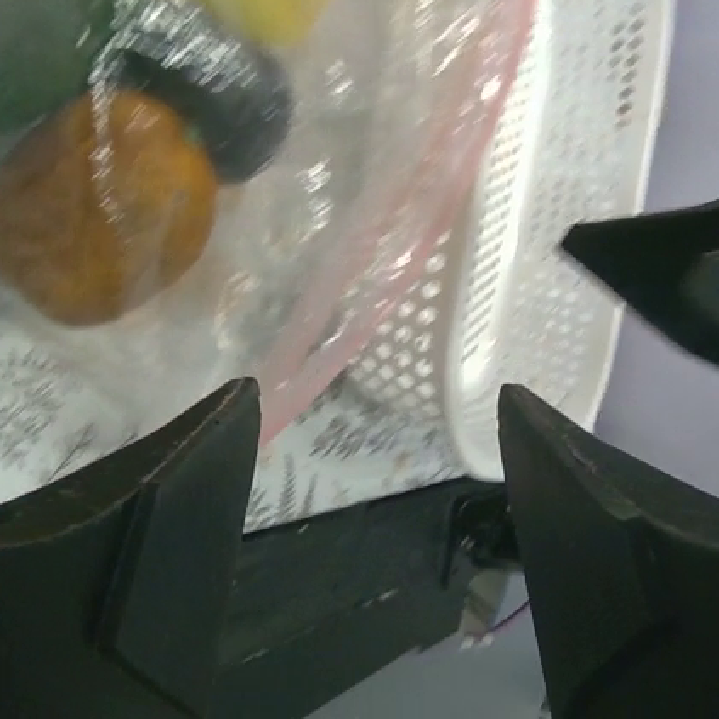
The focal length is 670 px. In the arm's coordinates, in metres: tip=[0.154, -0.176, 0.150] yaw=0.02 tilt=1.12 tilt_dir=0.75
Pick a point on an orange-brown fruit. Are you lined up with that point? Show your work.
Orange-brown fruit: pixel (96, 218)
Going straight down, the gripper lands at: (40, 318)
Offset right in the image ≈ -0.009 m (measured parallel to the ground, though from here the point appears right of the landing spot)
Offset up in the image ≈ 0.036 m
Image right, in the arm's axes = (cos(yaw), sin(yaw)) = (cos(0.02), sin(0.02)) = (1.000, 0.020)
Image up, in the arm's axes = (-sin(yaw), cos(yaw)) = (-0.020, 1.000)
Move = offset right × image right + offset up × image up = -0.009 × (1.000, 0.020) + 0.036 × (-0.020, 1.000) = (-0.010, 0.036) m
Goal = tip + move = (0.154, -0.176) + (-0.010, 0.036) = (0.144, -0.140) m
Distance to move = √((-0.010)² + 0.036²) = 0.037 m
Lined up (within 0.02 m)? 0.037 ≥ 0.02, so no
